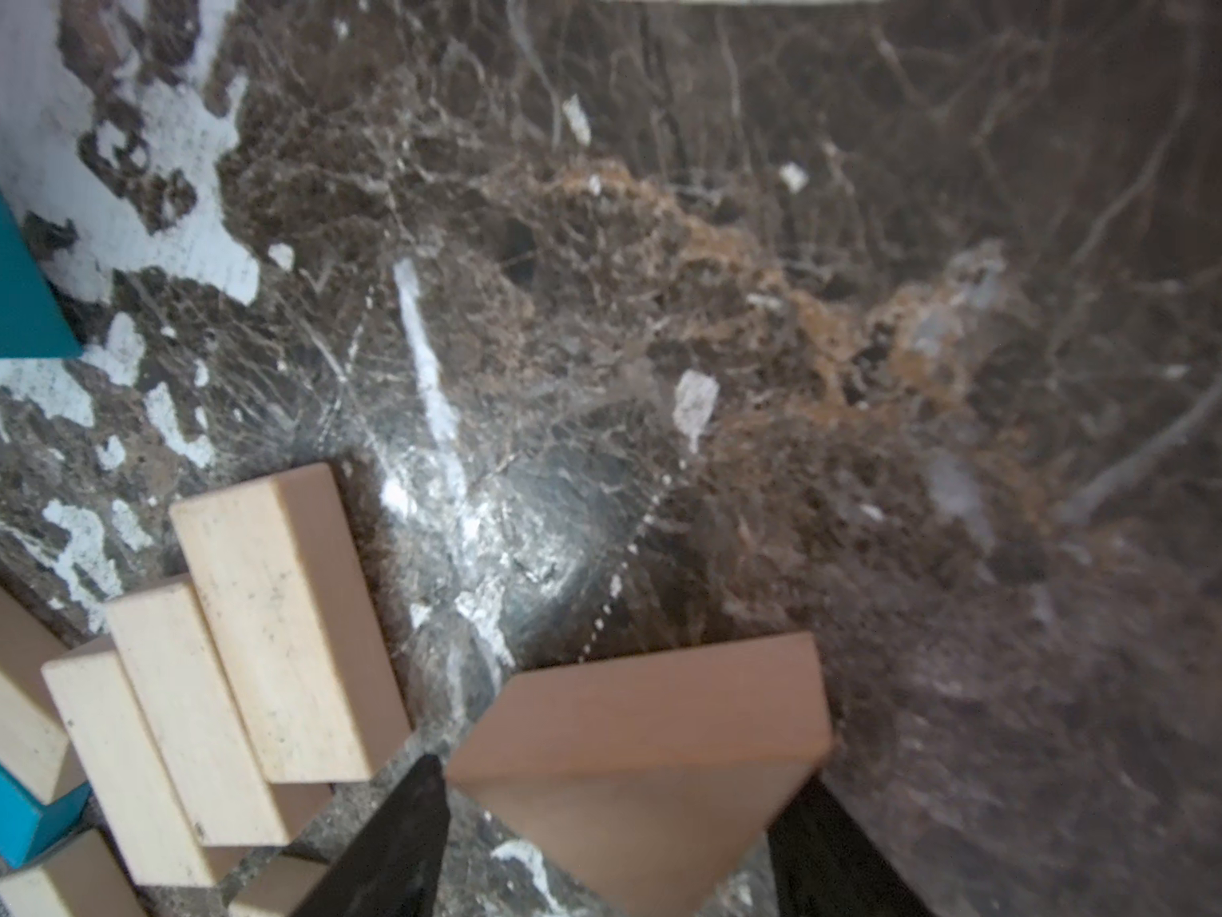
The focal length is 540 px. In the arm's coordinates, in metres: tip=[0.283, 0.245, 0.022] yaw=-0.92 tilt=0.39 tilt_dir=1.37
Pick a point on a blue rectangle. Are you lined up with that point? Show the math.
Blue rectangle: pixel (5, 813)
Going straight down, the gripper lands at: (623, 743)
Offset right in the picture ≈ -0.175 m
Offset up in the picture ≈ -0.047 m
Picture right, in the arm's axes = (cos(yaw), sin(yaw)) = (cos(-0.92), sin(-0.92)) = (0.606, -0.796)
Picture up, in the arm's axes = (-sin(yaw), cos(yaw)) = (0.796, 0.606)
Move = offset right × picture right + offset up × picture up = -0.175 × (0.606, -0.796) + (-0.047) × (0.796, 0.606) = (-0.143, 0.111) m
Target = tip + move = (0.283, 0.245) + (-0.143, 0.111) = (0.140, 0.356) m
Length of the move = √((-0.143)² + 0.111²) = 0.181 m
Lined up (within 0.02 m)? 0.181 ≥ 0.02, so no
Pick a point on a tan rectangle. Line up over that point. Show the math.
Tan rectangle: pixel (239, 810)
Going straight down, the gripper lands at: (623, 743)
Offset right in the picture ≈ -0.086 m
Offset up in the picture ≈ -0.024 m
Picture right, in the arm's axes = (cos(yaw), sin(yaw)) = (cos(-0.92), sin(-0.92)) = (0.606, -0.796)
Picture up, in the arm's axes = (-sin(yaw), cos(yaw)) = (0.796, 0.606)
Move = offset right × picture right + offset up × picture up = -0.086 × (0.606, -0.796) + (-0.024) × (0.796, 0.606) = (-0.071, 0.054) m
Target = tip + move = (0.283, 0.245) + (-0.071, 0.054) = (0.212, 0.299) m
Length of the move = √((-0.071)² + 0.054²) = 0.089 m
Already lined up (within 0.02 m)? 0.089 ≥ 0.02, so no
